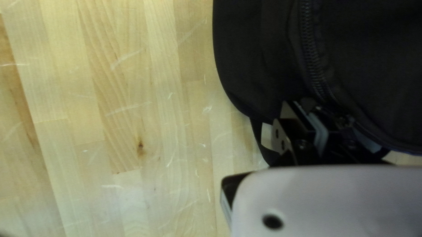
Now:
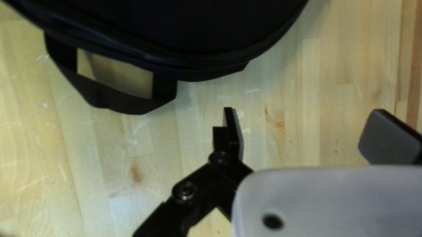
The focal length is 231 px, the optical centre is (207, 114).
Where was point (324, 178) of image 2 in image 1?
on the gripper
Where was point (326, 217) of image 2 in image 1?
on the gripper
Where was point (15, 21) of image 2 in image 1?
[193, 83]
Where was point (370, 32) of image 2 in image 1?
out of view
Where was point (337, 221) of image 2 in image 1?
on the gripper
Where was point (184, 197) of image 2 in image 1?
on the gripper
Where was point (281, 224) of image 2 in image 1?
on the gripper
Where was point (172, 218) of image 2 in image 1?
on the gripper
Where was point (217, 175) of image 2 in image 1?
on the gripper
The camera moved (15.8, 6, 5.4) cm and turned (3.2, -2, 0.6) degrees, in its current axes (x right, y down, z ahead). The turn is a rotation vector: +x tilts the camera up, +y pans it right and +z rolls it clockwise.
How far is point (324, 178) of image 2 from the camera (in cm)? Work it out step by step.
Match in image 1: it moves with the camera, so can't triangulate
Estimated depth ≈ 7.5 cm
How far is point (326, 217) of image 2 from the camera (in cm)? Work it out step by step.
Match in image 1: it moves with the camera, so can't triangulate
Estimated depth ≈ 6.4 cm
